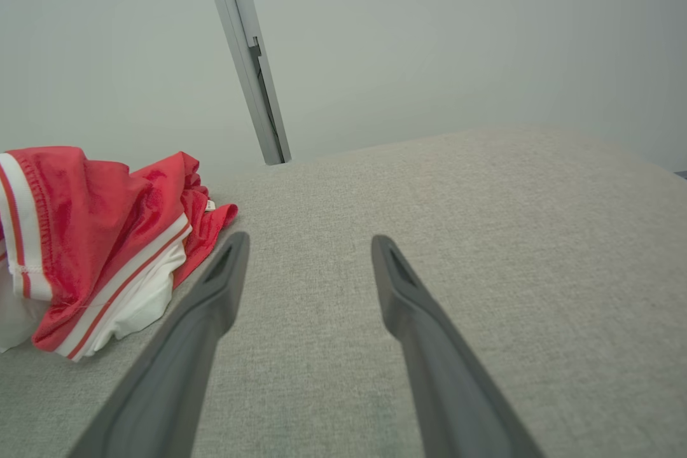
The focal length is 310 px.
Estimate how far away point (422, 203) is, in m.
0.27
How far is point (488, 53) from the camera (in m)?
0.58
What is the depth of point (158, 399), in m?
0.06
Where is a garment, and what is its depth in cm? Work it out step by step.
Location: (80, 242)
Opposite edges: (86, 356), (97, 160)
Span in pixels = √((97 - 86)² + (356 - 160)²) = 196 px
Physical span ≈ 12.7 cm
Depth = focal length · physical span / span in pixels = 310 · 12.7 / 196 = 20.1 cm
